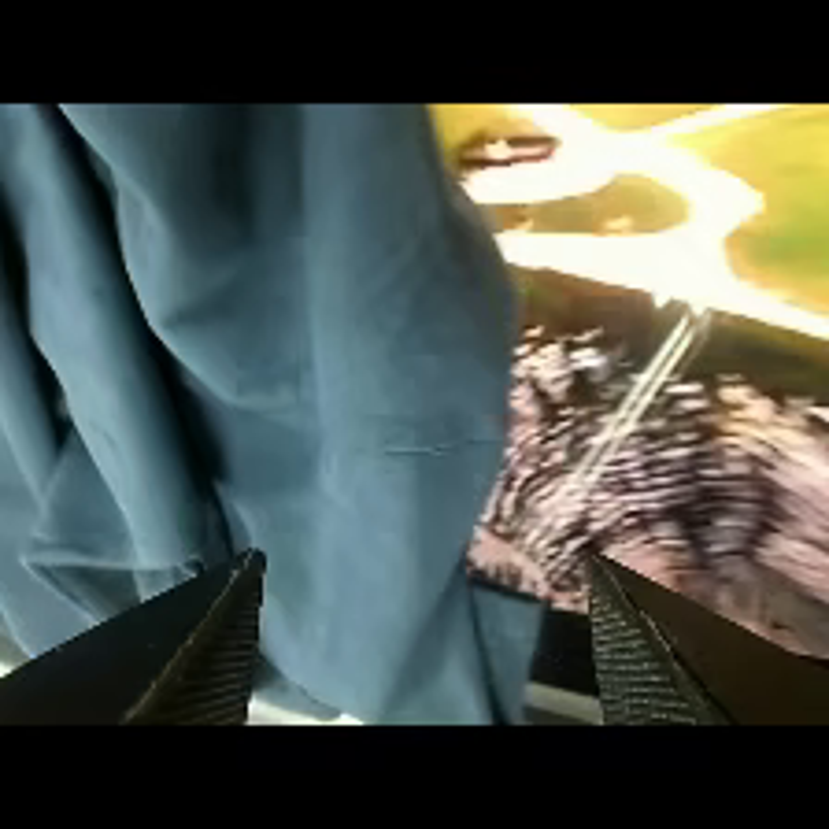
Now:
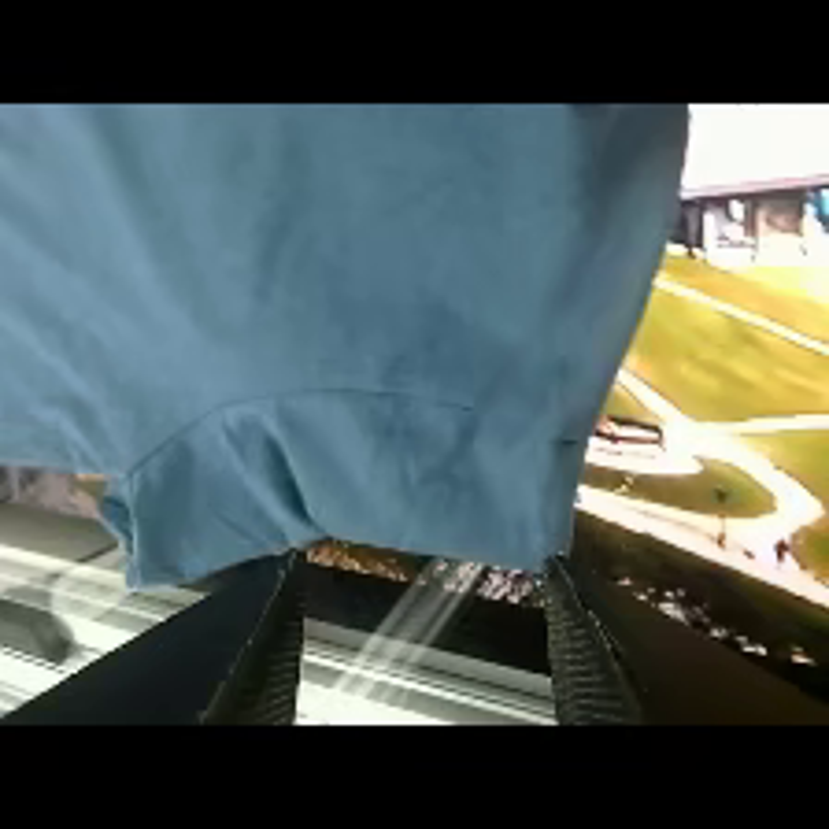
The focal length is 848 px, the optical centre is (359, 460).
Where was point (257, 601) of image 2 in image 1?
on the gripper
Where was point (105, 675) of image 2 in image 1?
on the gripper
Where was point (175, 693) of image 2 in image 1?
on the gripper
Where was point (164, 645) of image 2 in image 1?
on the gripper
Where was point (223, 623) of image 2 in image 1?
on the gripper
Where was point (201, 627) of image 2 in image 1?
on the gripper
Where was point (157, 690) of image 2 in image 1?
on the gripper
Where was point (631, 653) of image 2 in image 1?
on the gripper
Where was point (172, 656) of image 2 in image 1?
on the gripper
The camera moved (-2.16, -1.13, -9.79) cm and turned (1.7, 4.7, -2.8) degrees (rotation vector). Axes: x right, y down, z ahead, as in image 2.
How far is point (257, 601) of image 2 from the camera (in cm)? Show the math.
Match in image 1: it moves with the camera, so can't triangulate
Depth by eye ~ 14.6 cm
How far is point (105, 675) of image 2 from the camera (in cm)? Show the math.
Match in image 1: it moves with the camera, so can't triangulate
Depth by eye ~ 11.5 cm
